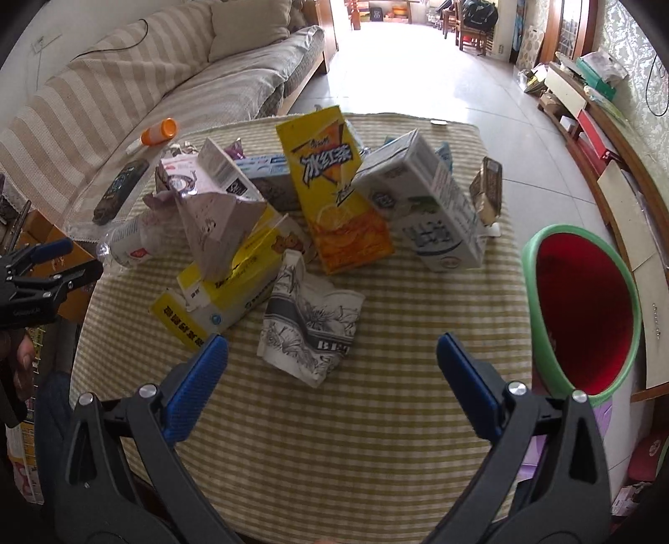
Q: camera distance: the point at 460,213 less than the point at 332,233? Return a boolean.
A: true
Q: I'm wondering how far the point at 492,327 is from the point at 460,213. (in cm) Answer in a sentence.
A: I'd say 10.4 cm.
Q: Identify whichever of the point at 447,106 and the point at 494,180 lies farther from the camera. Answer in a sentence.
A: The point at 447,106 is further away.
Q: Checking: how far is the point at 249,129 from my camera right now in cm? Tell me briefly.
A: Depth: 37.0 cm.
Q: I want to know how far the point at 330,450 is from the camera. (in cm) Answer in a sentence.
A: It's 15.7 cm away.
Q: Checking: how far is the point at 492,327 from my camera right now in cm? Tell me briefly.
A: Around 18.4 cm.
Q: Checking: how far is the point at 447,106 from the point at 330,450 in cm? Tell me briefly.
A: About 152.5 cm.
